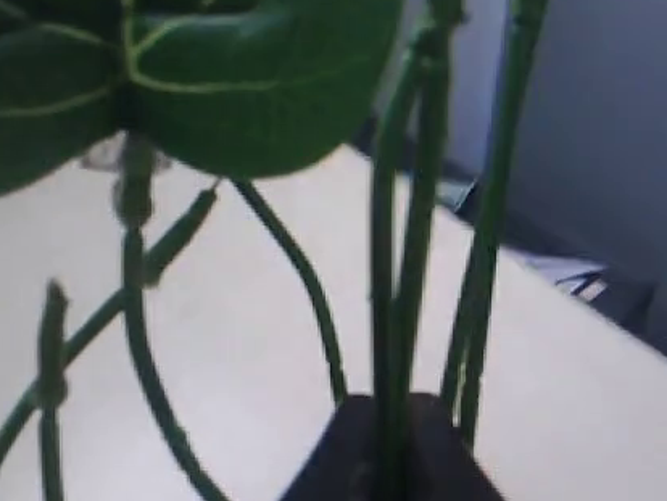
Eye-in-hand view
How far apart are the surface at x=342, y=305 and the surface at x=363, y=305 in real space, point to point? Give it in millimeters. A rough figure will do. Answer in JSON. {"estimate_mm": 15}
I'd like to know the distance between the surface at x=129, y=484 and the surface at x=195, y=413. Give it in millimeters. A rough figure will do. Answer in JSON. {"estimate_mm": 60}
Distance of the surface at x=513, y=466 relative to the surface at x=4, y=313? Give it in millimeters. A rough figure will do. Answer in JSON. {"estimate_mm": 365}
